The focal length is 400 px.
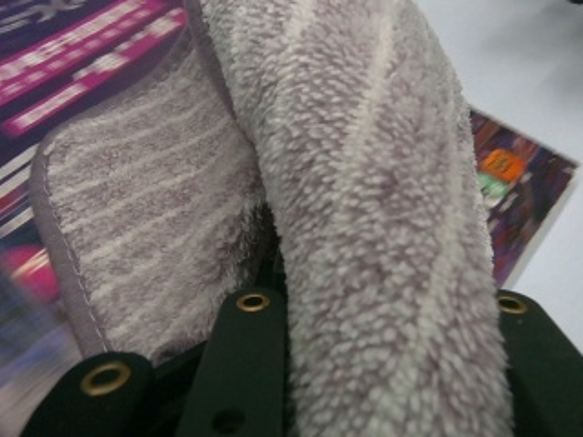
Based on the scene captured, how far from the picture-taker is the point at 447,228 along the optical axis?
0.066m

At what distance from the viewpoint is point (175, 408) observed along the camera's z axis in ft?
0.231

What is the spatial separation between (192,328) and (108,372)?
3.1 centimetres

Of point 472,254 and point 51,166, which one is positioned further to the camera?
point 51,166

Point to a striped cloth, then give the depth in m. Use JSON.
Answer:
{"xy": [370, 182], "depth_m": 0.069}

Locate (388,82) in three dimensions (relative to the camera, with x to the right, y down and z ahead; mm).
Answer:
(20, -28, 81)

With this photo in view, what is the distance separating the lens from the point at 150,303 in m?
0.102

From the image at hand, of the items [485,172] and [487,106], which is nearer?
[485,172]

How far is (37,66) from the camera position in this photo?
0.176 meters

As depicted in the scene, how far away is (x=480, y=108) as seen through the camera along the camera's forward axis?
0.556 ft

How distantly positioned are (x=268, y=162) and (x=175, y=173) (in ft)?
0.182

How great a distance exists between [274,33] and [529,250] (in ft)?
0.349

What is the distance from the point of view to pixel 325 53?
8.5 centimetres

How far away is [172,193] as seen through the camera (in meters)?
0.123

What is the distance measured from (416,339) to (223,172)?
0.282 feet

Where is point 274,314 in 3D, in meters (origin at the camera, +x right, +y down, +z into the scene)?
(-0.003, 0.018, 0.074)

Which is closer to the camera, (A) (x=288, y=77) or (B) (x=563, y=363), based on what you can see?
(B) (x=563, y=363)

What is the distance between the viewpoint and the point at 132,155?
136mm
